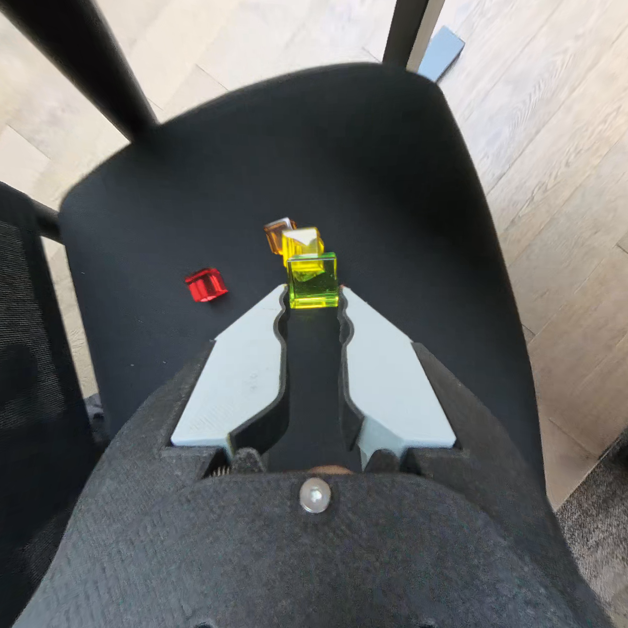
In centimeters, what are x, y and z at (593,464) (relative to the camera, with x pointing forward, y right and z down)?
(68.9, 73.0, 39.4)

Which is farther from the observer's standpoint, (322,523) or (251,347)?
(251,347)

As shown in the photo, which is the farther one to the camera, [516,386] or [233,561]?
[516,386]

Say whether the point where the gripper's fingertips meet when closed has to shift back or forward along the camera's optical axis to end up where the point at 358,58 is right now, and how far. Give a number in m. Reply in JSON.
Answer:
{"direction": "forward", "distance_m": 0.543}

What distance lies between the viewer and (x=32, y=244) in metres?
0.271

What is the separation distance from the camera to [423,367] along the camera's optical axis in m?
0.084

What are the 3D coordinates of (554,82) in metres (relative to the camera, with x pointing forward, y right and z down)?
(0.669, 0.610, -0.588)

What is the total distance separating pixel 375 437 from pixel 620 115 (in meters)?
1.098

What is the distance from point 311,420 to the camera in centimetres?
26.1

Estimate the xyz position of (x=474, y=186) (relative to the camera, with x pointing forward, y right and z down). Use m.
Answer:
(0.253, 0.154, -0.122)

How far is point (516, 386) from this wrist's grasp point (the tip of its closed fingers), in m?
0.231

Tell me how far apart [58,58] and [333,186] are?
0.700 ft

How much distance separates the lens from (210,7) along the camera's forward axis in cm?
70.8

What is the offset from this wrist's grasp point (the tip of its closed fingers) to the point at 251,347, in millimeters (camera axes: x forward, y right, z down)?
(-62, -21, 26)

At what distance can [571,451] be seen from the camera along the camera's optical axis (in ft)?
2.265

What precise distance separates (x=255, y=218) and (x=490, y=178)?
0.719 meters

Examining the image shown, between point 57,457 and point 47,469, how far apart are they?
0.013m

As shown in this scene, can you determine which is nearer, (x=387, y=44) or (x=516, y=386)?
(x=516, y=386)

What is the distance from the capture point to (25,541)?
0.198m

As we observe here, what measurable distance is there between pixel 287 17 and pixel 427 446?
104.3cm

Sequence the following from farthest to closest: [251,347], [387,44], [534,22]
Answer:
1. [534,22]
2. [387,44]
3. [251,347]

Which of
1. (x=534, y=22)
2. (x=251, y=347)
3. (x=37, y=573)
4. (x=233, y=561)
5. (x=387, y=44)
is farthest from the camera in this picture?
(x=534, y=22)

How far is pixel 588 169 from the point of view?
0.670m

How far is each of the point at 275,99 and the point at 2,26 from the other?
44.91 inches

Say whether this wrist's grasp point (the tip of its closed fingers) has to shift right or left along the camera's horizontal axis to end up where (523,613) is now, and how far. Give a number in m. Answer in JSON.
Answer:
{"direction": "right", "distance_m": 0.030}

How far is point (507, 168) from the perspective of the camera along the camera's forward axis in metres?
0.681

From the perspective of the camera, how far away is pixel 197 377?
0.079m
